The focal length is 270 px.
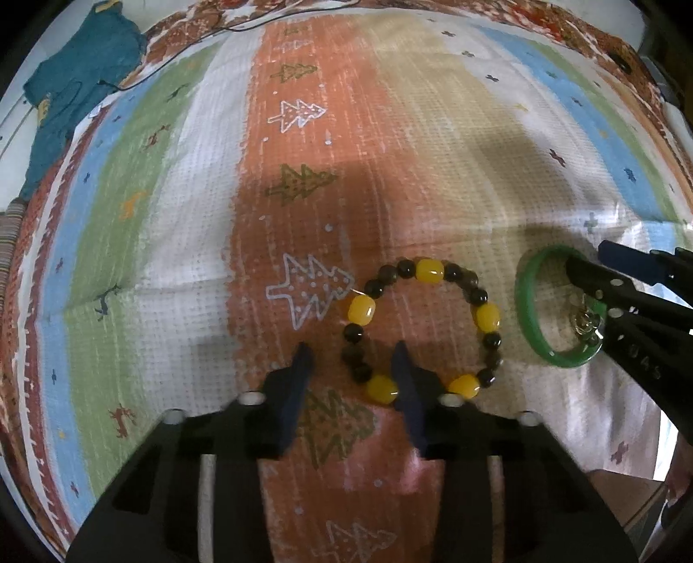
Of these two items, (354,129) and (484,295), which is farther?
(354,129)

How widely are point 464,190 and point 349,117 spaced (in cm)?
9.3

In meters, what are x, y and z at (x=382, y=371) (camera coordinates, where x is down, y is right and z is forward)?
(0.038, 0.014, 0.114)

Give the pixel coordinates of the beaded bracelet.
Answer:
(422, 327)

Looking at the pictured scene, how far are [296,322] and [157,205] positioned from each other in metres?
0.14

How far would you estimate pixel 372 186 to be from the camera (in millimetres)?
139

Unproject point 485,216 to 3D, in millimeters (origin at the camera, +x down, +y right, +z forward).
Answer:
(-38, 74, 130)

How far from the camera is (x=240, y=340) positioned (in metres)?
0.12

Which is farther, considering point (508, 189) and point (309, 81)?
point (309, 81)

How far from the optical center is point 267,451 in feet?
0.22

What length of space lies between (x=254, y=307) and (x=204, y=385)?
4.8 centimetres

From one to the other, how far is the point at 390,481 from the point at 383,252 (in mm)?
111

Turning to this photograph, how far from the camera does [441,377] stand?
0.11 m

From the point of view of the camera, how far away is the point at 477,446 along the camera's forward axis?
0.188 feet

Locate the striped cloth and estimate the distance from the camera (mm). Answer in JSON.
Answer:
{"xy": [195, 182], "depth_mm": 148}

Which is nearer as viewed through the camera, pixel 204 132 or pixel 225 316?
pixel 225 316

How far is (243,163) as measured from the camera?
5.91 inches

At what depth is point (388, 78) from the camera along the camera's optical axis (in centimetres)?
17.1

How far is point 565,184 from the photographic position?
13.2 cm
